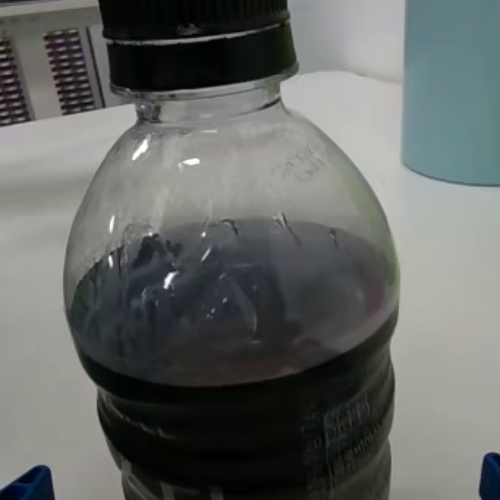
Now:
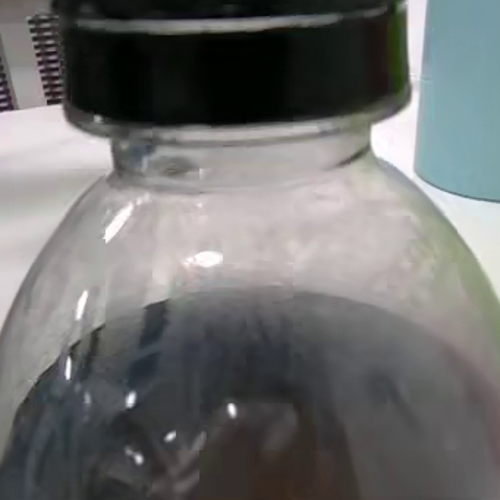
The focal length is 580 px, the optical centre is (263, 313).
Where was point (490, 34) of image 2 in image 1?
[461, 32]
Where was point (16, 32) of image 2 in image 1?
[32, 49]
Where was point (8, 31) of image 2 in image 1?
[24, 48]
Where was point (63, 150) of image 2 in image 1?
[80, 154]
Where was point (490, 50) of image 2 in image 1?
[461, 47]
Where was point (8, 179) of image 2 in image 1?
[31, 181]
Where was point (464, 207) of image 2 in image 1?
[443, 188]
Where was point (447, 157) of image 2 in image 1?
[430, 146]
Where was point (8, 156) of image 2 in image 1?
[30, 161]
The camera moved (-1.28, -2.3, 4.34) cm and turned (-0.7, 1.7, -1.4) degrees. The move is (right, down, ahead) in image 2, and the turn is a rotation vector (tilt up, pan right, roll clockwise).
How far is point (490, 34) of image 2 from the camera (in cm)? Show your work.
Match in image 1: (461, 32)
Lens distortion: too large to triangulate
Estimated depth ≈ 38.5 cm
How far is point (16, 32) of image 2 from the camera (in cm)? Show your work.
Match in image 1: (32, 49)
Lens distortion: small
Without the rotation = (32, 49) rotated by (0.7, -1.7, 1.4) degrees = (17, 31)
Disparity in x = 17 - 16 = 1 px, too small to triangulate
Estimated depth ≈ 136.4 cm
